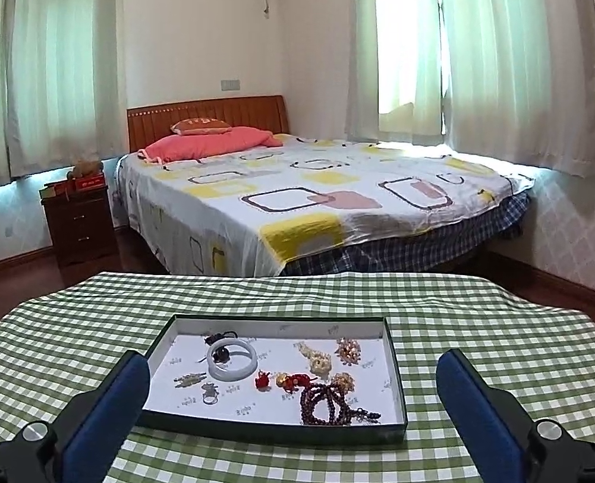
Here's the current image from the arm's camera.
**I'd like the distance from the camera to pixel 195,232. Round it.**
~112 centimeters.

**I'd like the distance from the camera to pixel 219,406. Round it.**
~41 centimeters.

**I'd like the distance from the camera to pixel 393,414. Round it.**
~38 centimeters.

